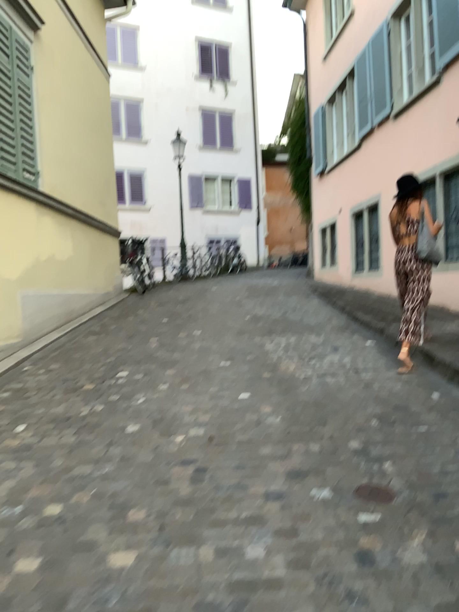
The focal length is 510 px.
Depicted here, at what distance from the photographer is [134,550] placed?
2037 mm

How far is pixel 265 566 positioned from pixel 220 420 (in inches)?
56.5

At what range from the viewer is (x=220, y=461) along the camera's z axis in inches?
109

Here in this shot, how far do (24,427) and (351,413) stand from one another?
7.01 feet

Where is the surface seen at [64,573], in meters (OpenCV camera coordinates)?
(-0.61, 1.02, 1.90)

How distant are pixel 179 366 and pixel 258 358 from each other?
0.75 metres

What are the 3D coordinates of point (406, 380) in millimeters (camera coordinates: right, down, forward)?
(1397, 635, 4020)

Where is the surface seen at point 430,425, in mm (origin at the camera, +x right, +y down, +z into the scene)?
(1245, 779, 3158)

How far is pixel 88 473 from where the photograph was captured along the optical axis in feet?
8.75

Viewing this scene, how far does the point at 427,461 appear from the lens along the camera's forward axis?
2713mm

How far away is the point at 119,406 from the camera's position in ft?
11.9

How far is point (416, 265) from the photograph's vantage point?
4488 mm

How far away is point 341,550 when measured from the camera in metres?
2.03

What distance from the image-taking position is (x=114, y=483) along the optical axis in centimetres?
256

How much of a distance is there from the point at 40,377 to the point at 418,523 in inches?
129

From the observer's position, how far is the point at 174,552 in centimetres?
202

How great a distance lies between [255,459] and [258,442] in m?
0.21
